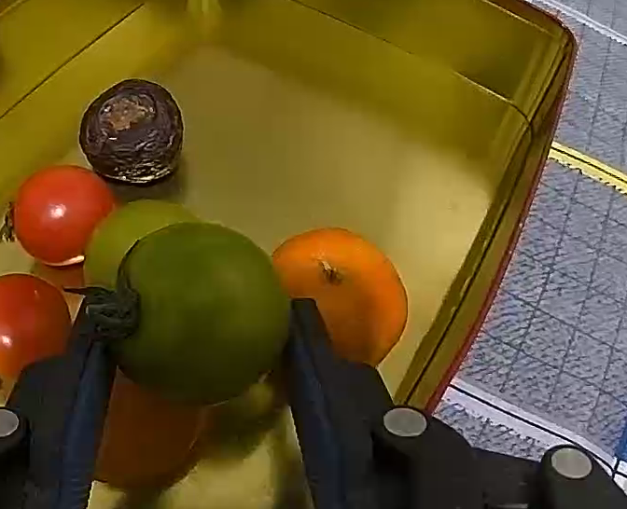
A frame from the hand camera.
How much distance separates the camera from the spot at (265, 148) in cm? No need to be exact. 20 centimeters
Could you figure out which of the spot at (290, 75) and the spot at (521, 448) is farther away? The spot at (290, 75)
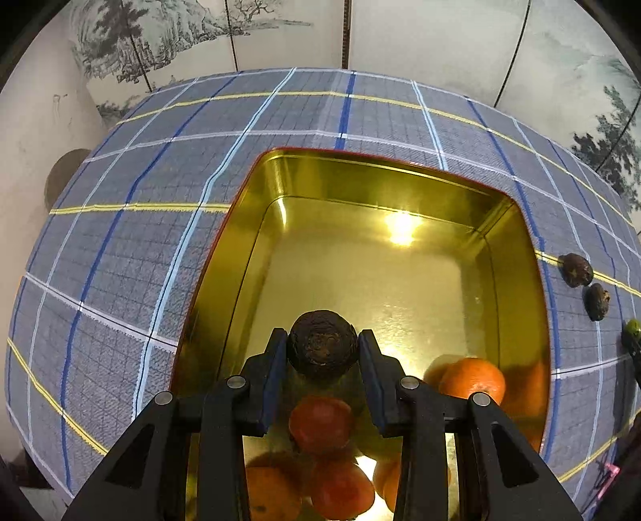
How much distance separates the camera from the spot at (474, 109) in cm? No need to be exact. 28 centimeters
Could you figure out which of the spot at (272, 302) and the spot at (363, 474) is farther away? The spot at (272, 302)
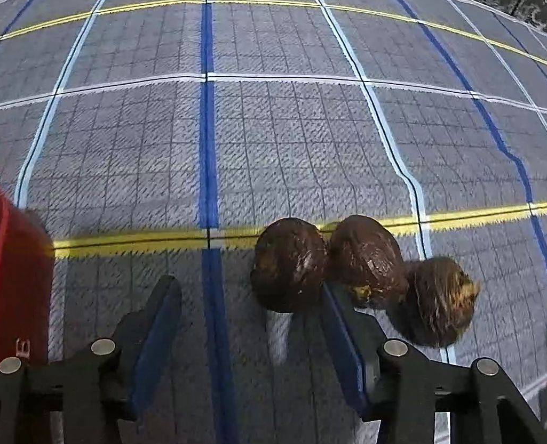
How much distance separates the camera from the spot at (213, 370) in cm? No need to be exact. 12 centimeters
Could you figure out which of the spot at (315, 252) and the spot at (409, 351) is farther away? The spot at (315, 252)
